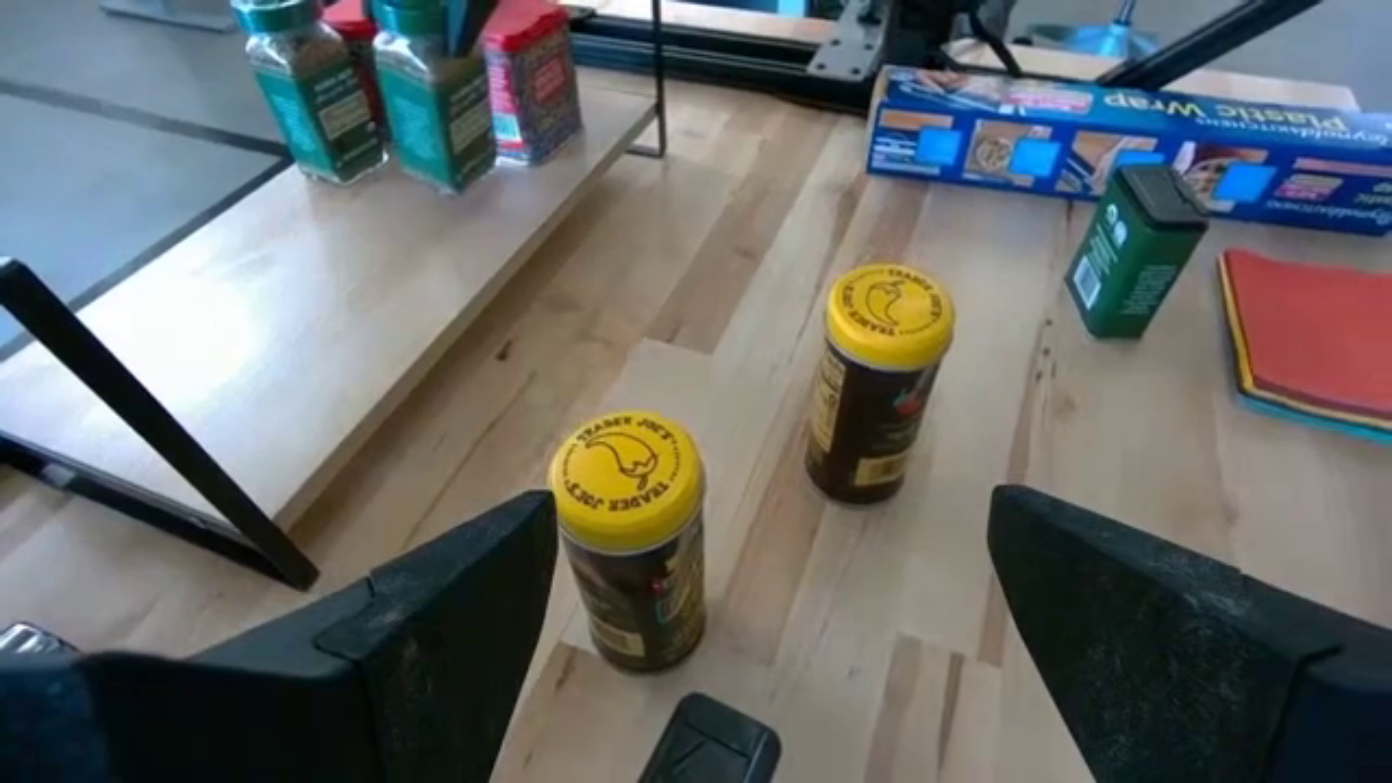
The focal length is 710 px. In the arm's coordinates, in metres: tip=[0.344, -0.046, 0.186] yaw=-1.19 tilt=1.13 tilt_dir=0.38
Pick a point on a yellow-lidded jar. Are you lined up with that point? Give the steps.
Yellow-lidded jar: at (625, 479)
Where the gripper would land, going straight down: (739, 760)
Gap right in the picture ≈ -0.033 m
Gap up in the picture ≈ 0.070 m
Picture right, in the arm's axes = (cos(yaw), sin(yaw)) = (cos(-1.19), sin(-1.19)) = (0.372, -0.928)
Picture up, in the arm's axes = (-sin(yaw), cos(yaw)) = (0.928, 0.372)
Move = gap right × picture right + gap up × picture up = -0.033 × (0.372, -0.928) + 0.070 × (0.928, 0.372) = (0.053, 0.057) m
New position = tip + move = (0.344, -0.046) + (0.053, 0.057) = (0.397, 0.011) m
Length of the move = √(0.053² + 0.057²) = 0.078 m
Lined up (within 0.02 m)? 0.078 ≥ 0.02, so no
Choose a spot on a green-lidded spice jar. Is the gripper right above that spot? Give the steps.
Green-lidded spice jar: at (296, 51)
Where the gripper would land, going straight down: (739, 760)
Gap right in the picture ≈ -0.236 m
Gap up in the picture ≈ 0.346 m
Picture right, in the arm's axes = (cos(yaw), sin(yaw)) = (cos(-1.19), sin(-1.19)) = (0.372, -0.928)
Picture up, in the arm's axes = (-sin(yaw), cos(yaw)) = (0.928, 0.372)
Move = gap right × picture right + gap up × picture up = -0.236 × (0.372, -0.928) + 0.346 × (0.928, 0.372) = (0.233, 0.348) m
New position = tip + move = (0.344, -0.046) + (0.233, 0.348) = (0.577, 0.302) m
Length of the move = √(0.233² + 0.348²) = 0.419 m
Lined up (within 0.02 m)? 0.419 ≥ 0.02, so no
